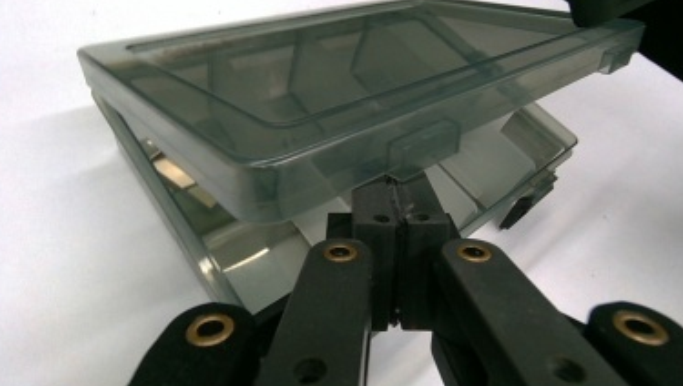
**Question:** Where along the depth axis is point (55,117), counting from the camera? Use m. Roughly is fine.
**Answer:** 0.19 m

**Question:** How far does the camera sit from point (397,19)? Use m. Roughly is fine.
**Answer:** 0.23 m

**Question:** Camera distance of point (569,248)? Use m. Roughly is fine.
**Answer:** 0.22 m

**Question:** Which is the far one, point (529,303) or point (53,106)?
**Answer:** point (53,106)

